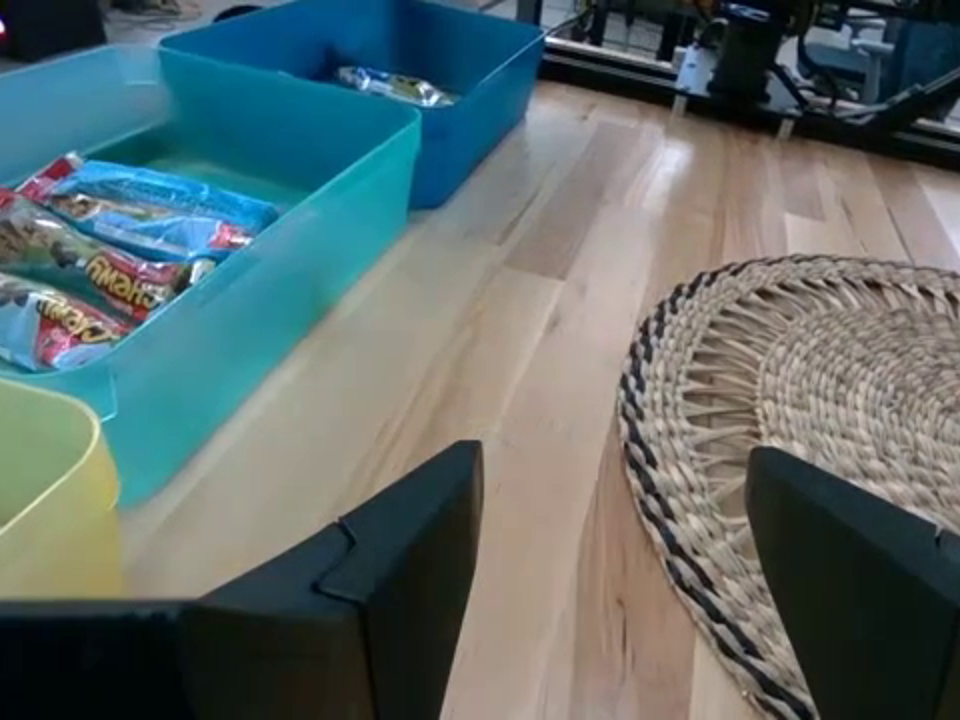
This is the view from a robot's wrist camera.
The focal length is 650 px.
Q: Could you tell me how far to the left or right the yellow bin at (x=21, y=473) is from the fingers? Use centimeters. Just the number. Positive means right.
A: -15.9
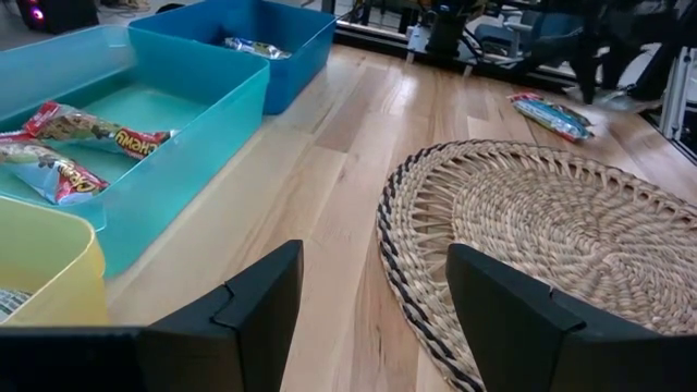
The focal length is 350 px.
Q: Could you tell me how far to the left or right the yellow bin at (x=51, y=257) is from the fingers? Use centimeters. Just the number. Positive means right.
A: -15.9
